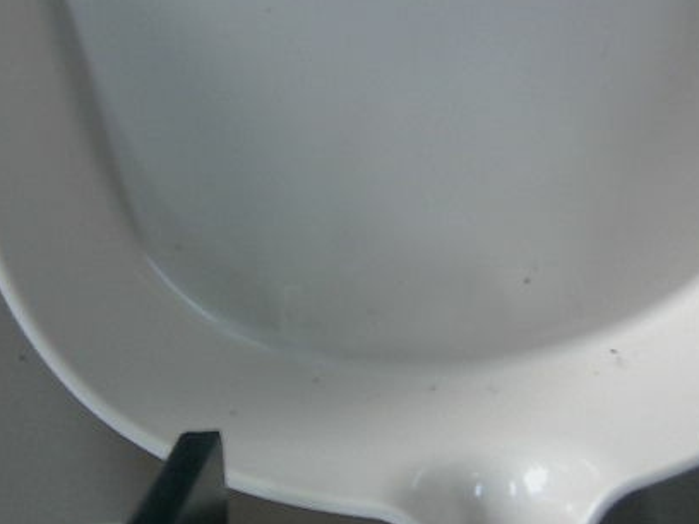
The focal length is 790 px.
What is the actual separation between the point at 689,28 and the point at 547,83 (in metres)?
0.042

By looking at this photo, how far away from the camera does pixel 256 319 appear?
0.221m

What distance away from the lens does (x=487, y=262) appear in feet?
0.715

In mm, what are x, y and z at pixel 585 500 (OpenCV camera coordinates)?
(54, 54, 177)

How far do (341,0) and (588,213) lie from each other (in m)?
0.089

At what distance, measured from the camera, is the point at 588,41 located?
213 millimetres

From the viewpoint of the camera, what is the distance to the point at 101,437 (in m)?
0.223

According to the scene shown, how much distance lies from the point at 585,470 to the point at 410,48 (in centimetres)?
11.8

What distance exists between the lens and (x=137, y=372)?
0.197m

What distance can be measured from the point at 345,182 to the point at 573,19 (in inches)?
3.01

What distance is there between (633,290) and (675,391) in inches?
1.35

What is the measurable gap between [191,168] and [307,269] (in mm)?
42

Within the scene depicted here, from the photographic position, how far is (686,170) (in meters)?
0.214

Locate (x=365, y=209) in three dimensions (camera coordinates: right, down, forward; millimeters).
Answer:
(5, -14, 218)

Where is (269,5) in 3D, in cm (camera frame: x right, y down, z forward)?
(-2.1, -6.9, 21.6)

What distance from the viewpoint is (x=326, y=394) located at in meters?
0.213

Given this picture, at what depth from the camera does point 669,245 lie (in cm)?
21.6

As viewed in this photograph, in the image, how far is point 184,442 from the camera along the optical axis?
135 millimetres
